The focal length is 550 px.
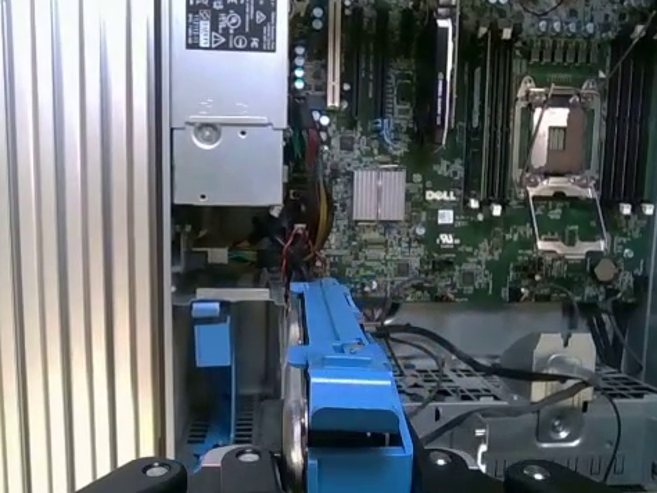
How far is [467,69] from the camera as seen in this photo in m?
0.471

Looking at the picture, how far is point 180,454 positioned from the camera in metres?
0.361

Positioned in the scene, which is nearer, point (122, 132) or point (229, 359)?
point (229, 359)

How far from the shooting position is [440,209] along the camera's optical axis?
1.580 ft

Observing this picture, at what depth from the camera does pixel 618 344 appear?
525 millimetres

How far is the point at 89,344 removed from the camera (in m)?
0.473

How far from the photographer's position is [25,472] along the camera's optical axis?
1.552 feet

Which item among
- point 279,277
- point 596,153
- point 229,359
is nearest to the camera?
point 229,359

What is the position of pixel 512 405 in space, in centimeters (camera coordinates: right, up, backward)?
(13.8, -12.0, -41.7)

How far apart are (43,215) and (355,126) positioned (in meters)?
0.279

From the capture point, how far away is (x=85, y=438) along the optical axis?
47.8 cm

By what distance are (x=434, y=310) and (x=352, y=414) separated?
40.2 centimetres

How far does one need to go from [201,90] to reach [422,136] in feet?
0.618

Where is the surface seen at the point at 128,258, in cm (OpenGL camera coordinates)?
(-17.6, -1.0, -47.1)

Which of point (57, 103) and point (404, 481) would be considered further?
point (57, 103)

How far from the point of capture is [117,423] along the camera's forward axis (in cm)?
48.1

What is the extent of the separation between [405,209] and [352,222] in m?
0.047

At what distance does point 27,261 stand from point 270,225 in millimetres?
217

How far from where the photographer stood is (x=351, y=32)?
18.04 inches

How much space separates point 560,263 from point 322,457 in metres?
0.443

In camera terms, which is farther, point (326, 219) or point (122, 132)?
point (122, 132)

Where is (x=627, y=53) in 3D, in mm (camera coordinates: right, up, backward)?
(255, 165, -489)

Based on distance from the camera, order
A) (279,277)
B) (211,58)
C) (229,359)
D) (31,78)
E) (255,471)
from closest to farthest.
(255,471) < (211,58) < (229,359) < (279,277) < (31,78)
